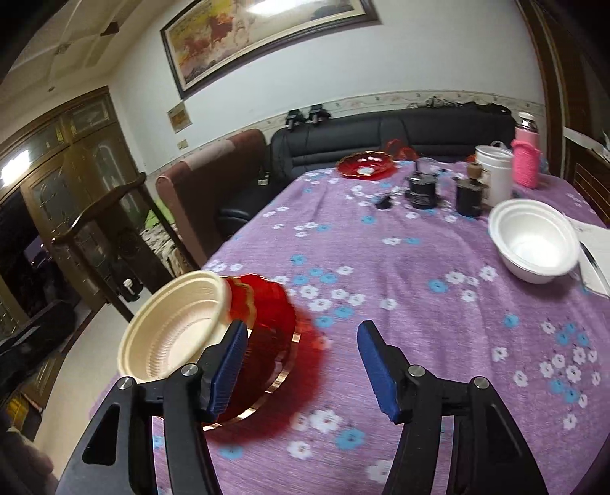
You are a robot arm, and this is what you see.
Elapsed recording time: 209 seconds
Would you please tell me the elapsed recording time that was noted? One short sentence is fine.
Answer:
The elapsed recording time is 209 seconds.
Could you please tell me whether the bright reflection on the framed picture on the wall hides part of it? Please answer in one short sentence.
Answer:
Yes, a bright glare near the top of the framed picture washes out part of it.
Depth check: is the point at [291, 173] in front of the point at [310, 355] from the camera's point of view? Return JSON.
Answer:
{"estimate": false}
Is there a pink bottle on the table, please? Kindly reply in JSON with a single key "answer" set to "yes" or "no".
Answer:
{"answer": "yes"}
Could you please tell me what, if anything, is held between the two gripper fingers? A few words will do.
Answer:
Nothing; the gripper is open
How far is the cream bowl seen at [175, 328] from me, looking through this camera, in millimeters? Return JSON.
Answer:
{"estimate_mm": 246}
